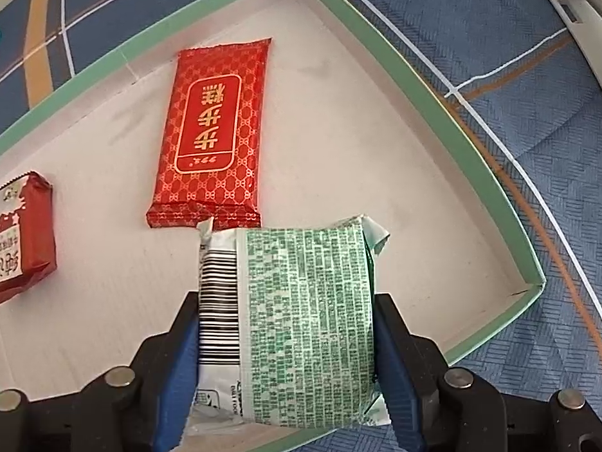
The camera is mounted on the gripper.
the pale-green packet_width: 4.9 centimetres
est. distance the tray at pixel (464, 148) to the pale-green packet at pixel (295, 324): 11.3 centimetres
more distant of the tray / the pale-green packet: the tray
